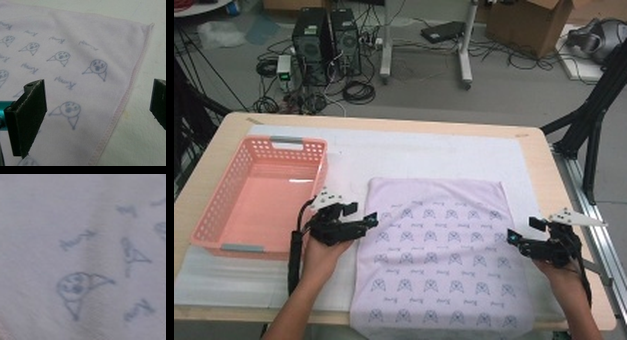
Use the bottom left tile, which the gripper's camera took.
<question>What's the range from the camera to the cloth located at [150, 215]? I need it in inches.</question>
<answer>10.1 inches</answer>
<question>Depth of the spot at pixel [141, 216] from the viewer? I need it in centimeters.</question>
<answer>25.1 centimeters</answer>
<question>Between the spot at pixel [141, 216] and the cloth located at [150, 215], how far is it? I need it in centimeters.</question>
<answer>1.0 centimeters</answer>
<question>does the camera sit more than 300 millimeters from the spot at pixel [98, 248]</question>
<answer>no</answer>
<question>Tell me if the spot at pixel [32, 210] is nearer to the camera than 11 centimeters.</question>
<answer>no</answer>
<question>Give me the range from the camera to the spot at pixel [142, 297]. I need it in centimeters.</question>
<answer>19.1 centimeters</answer>
